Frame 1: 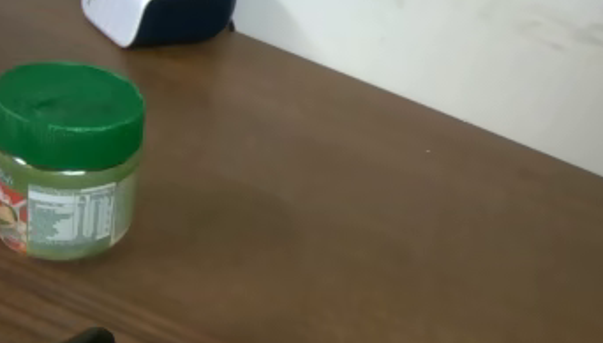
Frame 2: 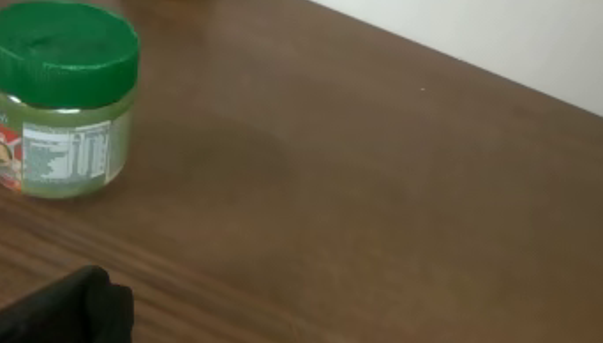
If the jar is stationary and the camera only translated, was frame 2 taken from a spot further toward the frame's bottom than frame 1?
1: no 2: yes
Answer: 2
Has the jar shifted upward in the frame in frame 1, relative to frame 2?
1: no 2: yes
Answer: 1
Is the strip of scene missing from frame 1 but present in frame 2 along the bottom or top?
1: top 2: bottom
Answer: 2
